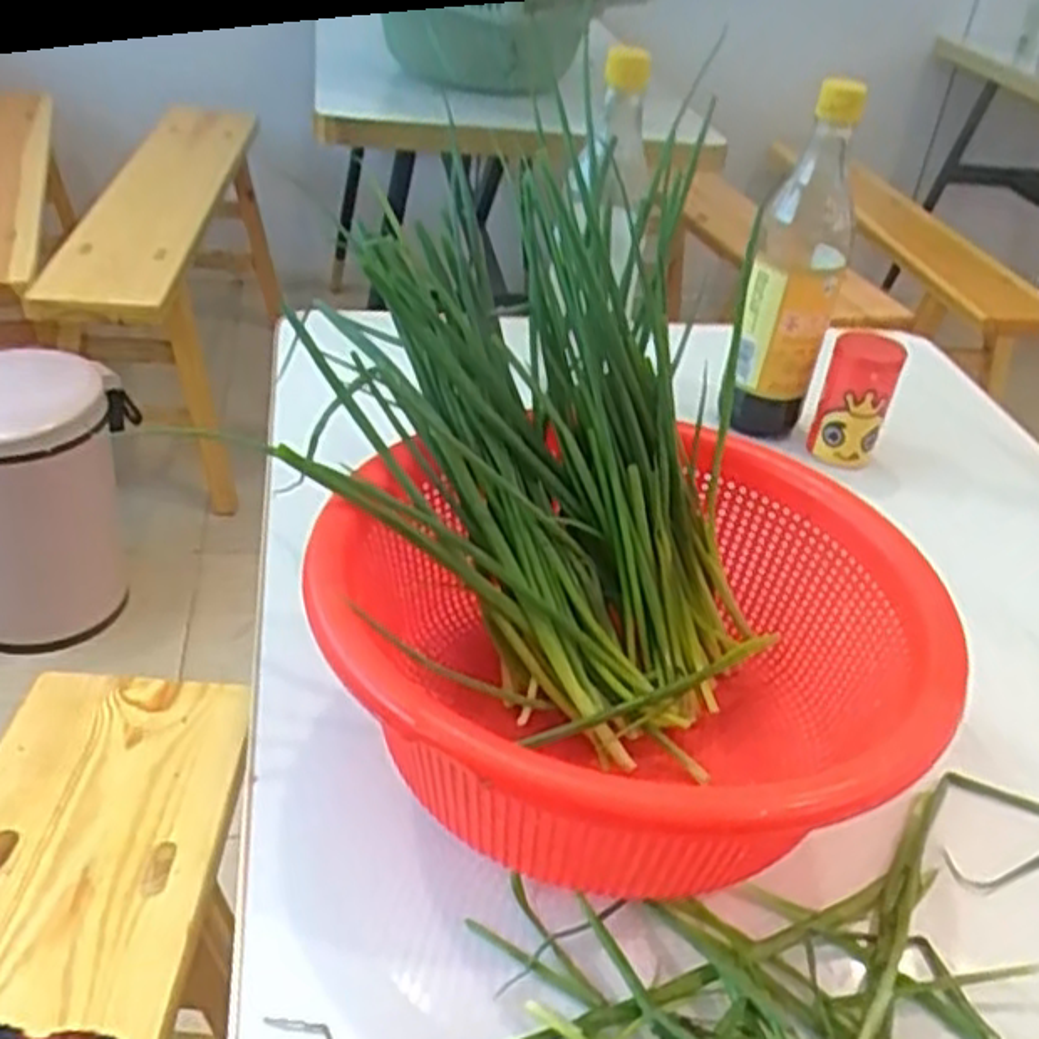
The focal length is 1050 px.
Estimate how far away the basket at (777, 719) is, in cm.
47.6
